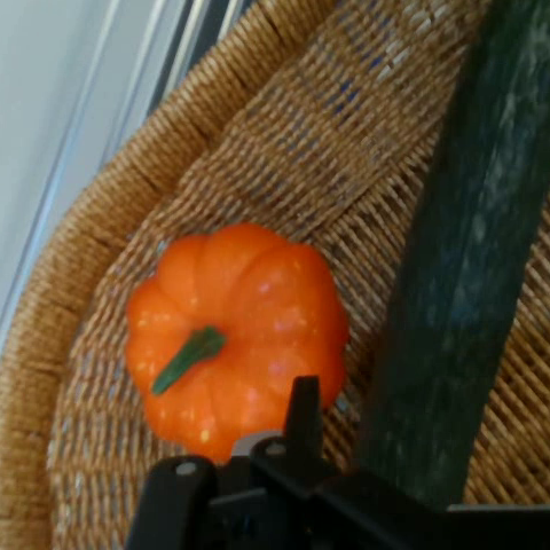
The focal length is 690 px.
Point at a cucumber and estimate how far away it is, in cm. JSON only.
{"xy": [510, 109], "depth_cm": 21.2}
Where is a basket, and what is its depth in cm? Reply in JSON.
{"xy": [299, 132], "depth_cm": 25.6}
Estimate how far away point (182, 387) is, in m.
0.224
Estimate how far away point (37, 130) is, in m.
0.377
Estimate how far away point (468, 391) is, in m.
0.206
